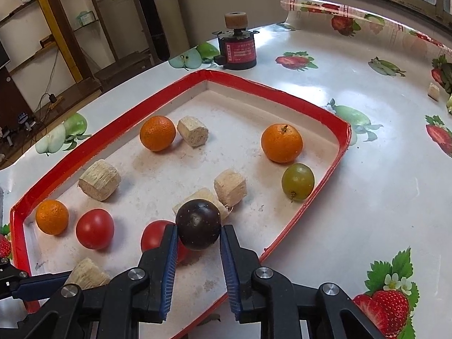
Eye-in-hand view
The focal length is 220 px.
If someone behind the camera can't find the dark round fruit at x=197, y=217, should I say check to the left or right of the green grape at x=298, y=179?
left
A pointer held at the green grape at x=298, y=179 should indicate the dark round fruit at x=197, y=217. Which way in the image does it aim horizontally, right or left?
left
